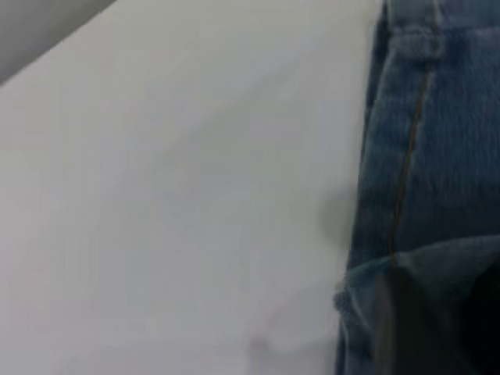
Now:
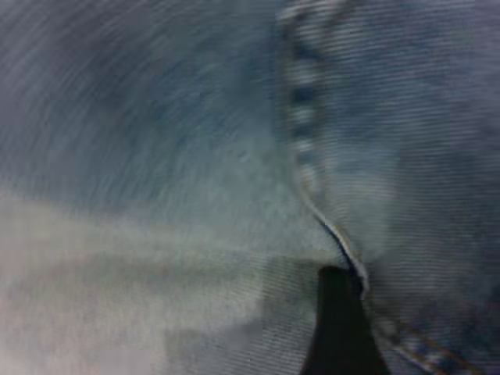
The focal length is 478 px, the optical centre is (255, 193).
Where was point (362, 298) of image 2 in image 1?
moved
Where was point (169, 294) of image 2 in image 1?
out of view
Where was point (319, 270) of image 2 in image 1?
moved
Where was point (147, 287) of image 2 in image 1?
out of view
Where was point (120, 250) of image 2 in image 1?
out of view
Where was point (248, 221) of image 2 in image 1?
out of view
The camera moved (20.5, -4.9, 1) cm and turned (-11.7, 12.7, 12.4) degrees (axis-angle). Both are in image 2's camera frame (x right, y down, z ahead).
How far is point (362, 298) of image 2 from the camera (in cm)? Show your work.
Match in image 1: it moved, so can't triangulate
Depth by eye ≈ 12.3 cm
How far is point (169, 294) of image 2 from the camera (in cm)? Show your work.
Match in image 1: out of view, so can't triangulate
Depth by eye ≈ 12.9 cm
